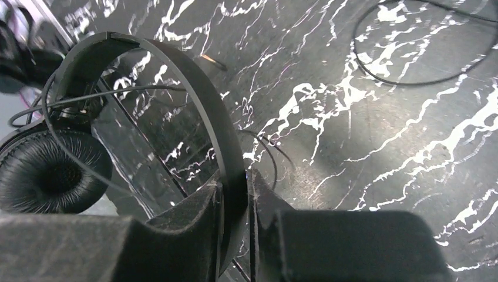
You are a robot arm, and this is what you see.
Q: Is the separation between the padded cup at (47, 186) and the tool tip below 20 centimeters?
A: yes
